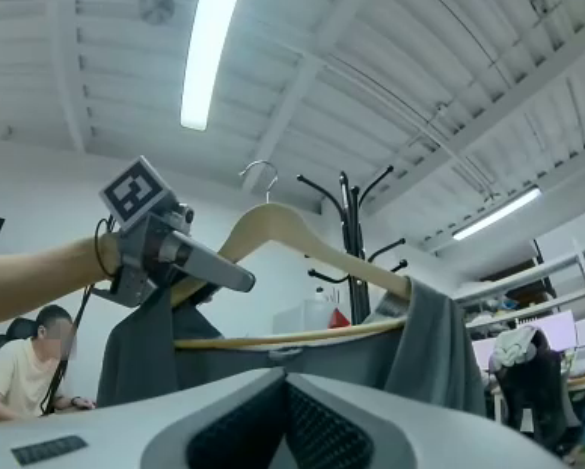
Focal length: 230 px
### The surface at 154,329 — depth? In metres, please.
Around 0.20 metres.

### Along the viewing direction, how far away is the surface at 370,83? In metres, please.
Around 1.49 metres.

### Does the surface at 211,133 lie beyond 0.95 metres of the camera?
Yes.

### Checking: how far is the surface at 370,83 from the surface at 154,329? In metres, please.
Around 1.90 metres.

